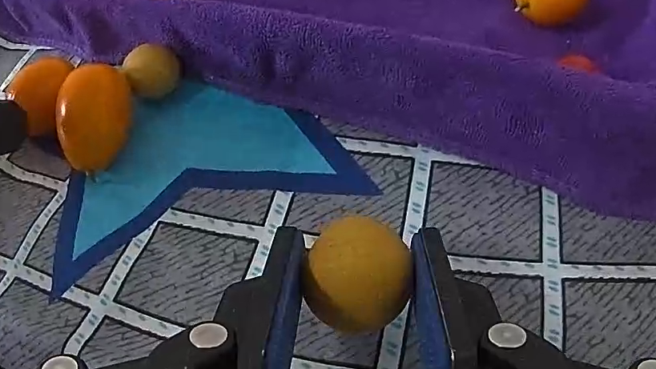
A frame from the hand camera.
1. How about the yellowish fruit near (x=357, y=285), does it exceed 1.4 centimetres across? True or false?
True.
